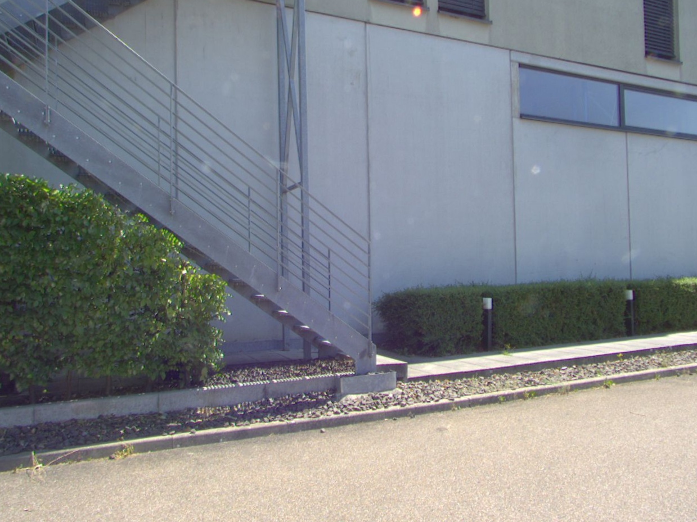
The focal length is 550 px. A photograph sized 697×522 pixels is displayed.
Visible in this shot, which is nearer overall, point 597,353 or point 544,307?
point 597,353

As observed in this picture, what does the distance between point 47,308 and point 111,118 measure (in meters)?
2.25

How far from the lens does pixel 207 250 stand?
5125 mm

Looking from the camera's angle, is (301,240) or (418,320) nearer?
(301,240)

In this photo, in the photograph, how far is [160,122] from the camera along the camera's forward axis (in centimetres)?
603

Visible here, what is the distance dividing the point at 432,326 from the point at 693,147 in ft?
27.0

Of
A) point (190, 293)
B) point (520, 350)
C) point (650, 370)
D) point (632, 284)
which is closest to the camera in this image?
point (190, 293)

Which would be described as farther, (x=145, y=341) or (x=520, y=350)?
(x=520, y=350)

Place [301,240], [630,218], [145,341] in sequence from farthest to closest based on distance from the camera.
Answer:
1. [630,218]
2. [301,240]
3. [145,341]

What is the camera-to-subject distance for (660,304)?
9.43 m

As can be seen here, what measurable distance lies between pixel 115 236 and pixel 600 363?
6.13 metres

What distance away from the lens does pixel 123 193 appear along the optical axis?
4.81 metres

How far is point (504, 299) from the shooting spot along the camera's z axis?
7965mm

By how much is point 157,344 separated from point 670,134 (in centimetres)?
1274

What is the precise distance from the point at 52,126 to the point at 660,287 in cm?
919

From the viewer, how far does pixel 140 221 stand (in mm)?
5827

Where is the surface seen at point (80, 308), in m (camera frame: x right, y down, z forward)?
(-2.27, 0.39, 4.59)

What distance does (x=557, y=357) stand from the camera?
293 inches

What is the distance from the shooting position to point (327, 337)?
5.64m

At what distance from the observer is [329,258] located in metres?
6.79

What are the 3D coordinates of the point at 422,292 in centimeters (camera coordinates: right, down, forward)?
(99, 41, 750)

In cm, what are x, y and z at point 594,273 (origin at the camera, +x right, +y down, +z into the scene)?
(456, 22, 1041)

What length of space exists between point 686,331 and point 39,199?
1014 cm
